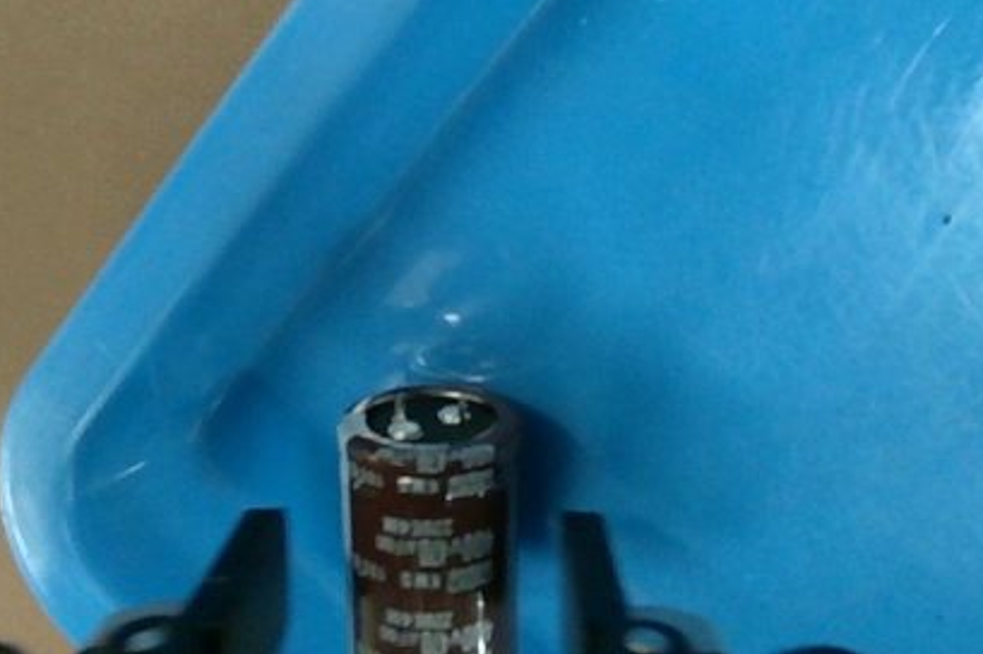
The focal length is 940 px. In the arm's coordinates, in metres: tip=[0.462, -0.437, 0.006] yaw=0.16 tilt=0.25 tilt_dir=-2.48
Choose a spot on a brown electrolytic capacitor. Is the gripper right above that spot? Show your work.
Brown electrolytic capacitor: pixel (431, 578)
Going straight down, the gripper lands at: (420, 593)
Error right in the image: about 0.007 m
Error up in the image: about 0.014 m
Image right, in the arm's axes = (cos(yaw), sin(yaw)) = (cos(0.16), sin(0.16)) = (0.987, 0.159)
Image up, in the arm's axes = (-sin(yaw), cos(yaw)) = (-0.159, 0.987)
Move = error right * image right + error up * image up = 0.007 * (0.987, 0.159) + 0.014 * (-0.159, 0.987) = (0.005, 0.015) m
Target = tip + move = (0.462, -0.437) + (0.005, 0.015) = (0.467, -0.422) m
Distance to move = sqrt(0.005^2 + 0.015^2) = 0.016 m
Lined up (within 0.02 m)? 0.016 < 0.02, so yes
